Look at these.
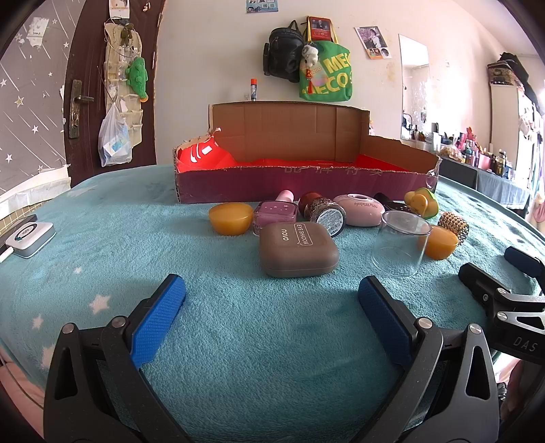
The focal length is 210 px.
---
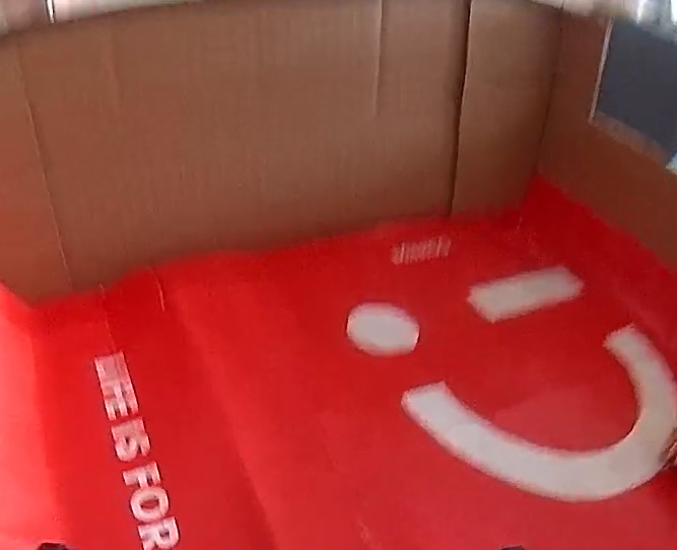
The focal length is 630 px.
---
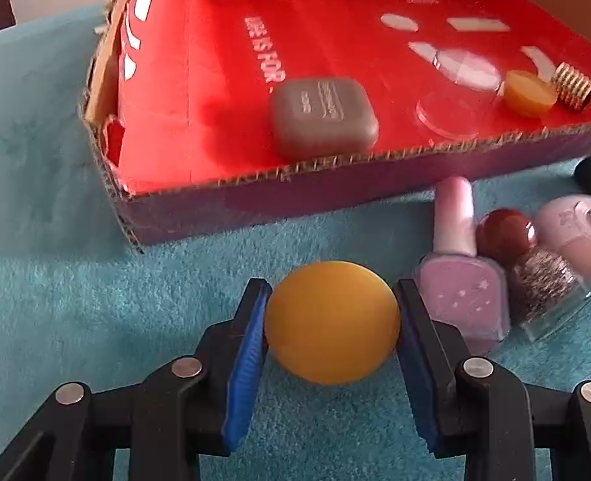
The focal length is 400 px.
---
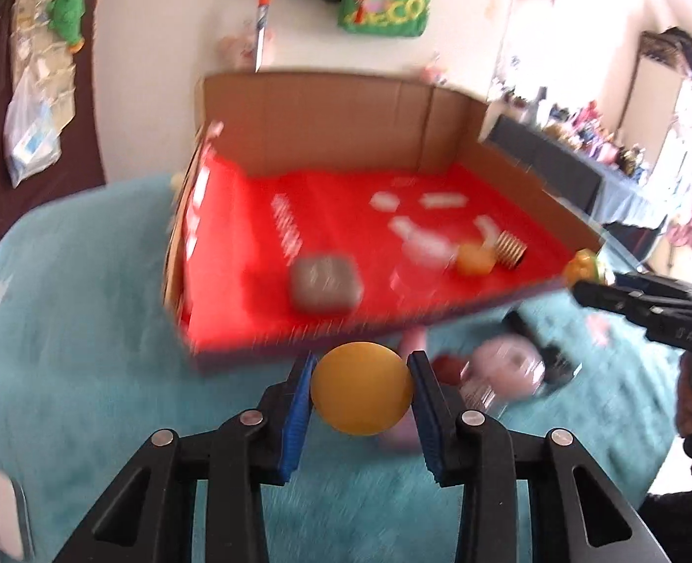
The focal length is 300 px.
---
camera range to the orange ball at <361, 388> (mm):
103
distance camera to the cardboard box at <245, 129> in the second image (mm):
285
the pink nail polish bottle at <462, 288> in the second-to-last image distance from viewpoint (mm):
127
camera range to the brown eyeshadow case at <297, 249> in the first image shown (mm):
119
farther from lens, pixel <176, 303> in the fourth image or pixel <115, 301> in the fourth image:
pixel <115, 301> in the fourth image
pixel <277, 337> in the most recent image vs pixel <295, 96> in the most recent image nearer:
pixel <277, 337> in the most recent image
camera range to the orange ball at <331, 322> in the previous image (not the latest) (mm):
106
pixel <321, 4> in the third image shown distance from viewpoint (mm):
286
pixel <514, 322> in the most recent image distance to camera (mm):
215
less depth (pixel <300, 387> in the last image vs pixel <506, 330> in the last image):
pixel <300, 387> in the last image
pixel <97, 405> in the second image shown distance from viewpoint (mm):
228
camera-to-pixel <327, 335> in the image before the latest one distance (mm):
105
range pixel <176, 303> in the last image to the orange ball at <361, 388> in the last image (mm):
91
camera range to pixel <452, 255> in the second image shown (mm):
336
